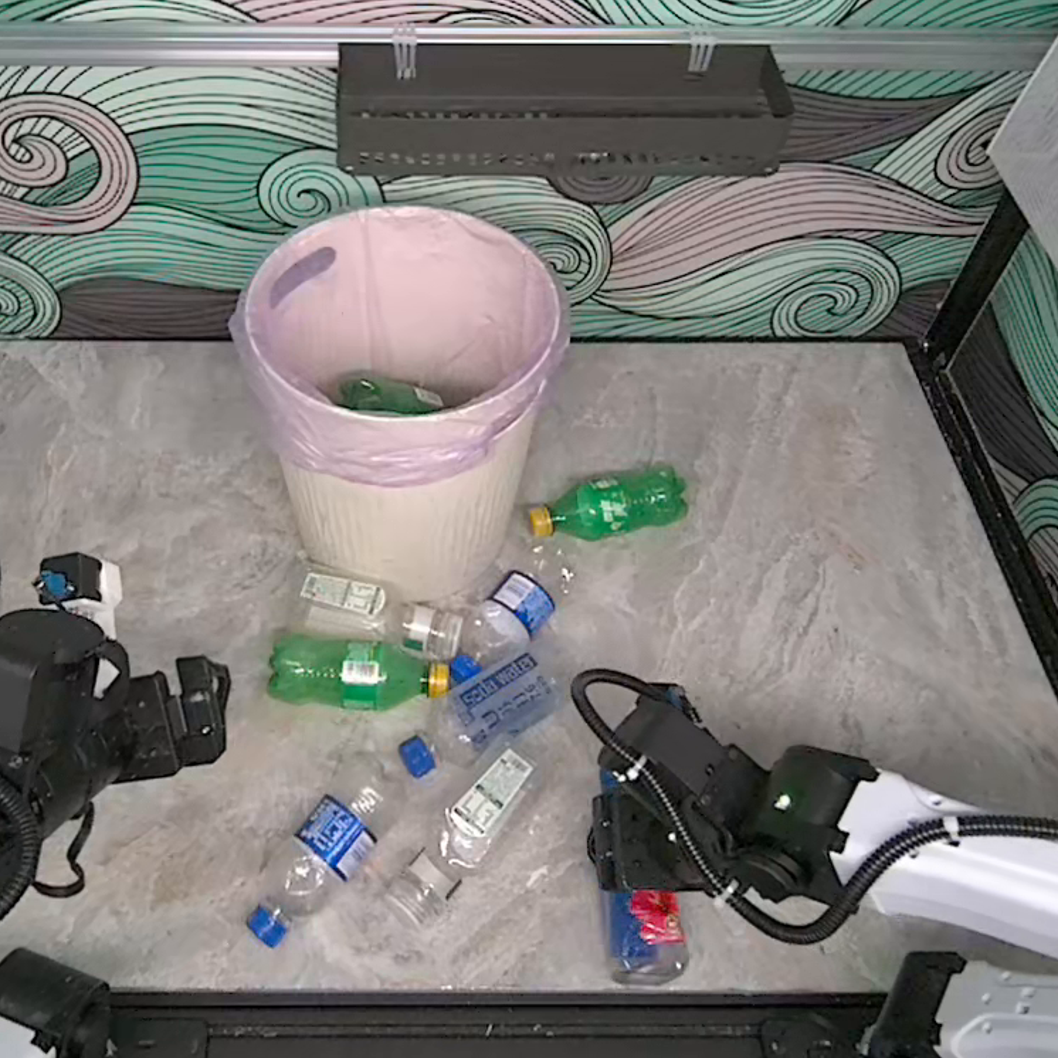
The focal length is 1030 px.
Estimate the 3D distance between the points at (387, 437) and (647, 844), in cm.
35.2
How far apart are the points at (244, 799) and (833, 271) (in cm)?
87.4
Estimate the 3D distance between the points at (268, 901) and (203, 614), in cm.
28.8
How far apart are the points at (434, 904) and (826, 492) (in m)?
0.607
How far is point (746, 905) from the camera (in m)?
0.608
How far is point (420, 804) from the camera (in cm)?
87.7
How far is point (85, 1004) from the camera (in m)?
0.663
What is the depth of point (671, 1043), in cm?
77.2
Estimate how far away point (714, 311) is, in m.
1.242
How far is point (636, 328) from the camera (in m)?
1.264
